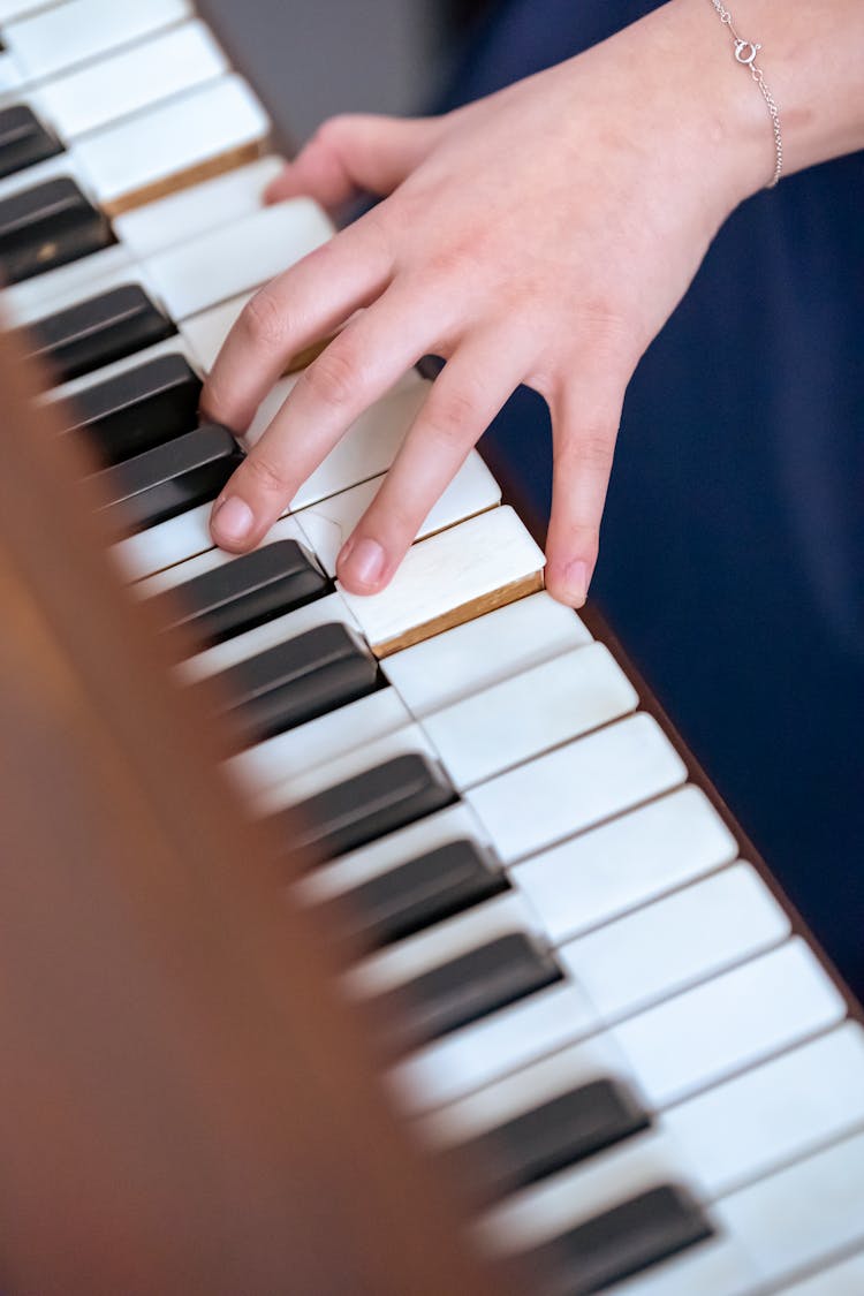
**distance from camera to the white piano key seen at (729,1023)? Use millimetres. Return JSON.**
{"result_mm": 512}

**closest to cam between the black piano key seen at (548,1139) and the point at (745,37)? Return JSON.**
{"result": "black piano key seen at (548,1139)"}

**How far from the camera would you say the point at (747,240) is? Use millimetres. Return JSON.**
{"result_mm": 727}

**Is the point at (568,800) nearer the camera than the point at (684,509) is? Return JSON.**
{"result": true}

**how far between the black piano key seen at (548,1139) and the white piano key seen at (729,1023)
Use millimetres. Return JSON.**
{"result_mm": 52}

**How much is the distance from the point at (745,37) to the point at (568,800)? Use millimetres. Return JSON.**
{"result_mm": 270}

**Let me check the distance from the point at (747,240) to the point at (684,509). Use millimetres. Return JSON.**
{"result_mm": 93}

